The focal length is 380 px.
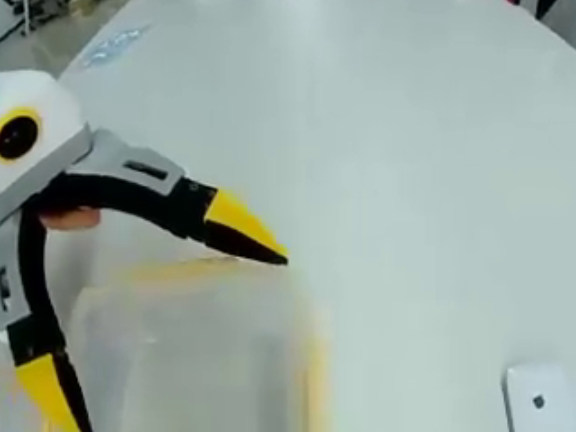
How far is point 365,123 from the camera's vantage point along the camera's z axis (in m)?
0.416

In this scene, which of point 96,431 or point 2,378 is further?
point 2,378

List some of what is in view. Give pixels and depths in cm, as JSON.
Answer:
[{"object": "smooth white bench", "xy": [454, 176], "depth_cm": 35.5}]

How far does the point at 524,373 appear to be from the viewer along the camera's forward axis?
217mm

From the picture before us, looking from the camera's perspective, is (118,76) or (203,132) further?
(118,76)

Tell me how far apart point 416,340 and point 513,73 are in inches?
21.32

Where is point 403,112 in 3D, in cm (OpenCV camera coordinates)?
(13.7, -12.7, 43.1)

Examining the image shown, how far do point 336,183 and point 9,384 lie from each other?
339mm

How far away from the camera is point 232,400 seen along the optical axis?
0.730ft

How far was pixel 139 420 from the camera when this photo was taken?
0.213 meters

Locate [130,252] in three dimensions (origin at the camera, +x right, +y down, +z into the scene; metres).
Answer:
(-0.137, 0.028, 0.314)

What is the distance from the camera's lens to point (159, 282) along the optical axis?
0.681ft

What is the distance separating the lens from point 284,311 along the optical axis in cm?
26.5

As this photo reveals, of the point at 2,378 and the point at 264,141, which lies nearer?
the point at 2,378

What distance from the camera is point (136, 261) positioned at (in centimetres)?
30.6

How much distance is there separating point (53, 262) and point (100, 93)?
1.154ft

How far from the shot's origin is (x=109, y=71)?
0.608 m

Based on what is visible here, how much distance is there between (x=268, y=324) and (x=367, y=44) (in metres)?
0.508
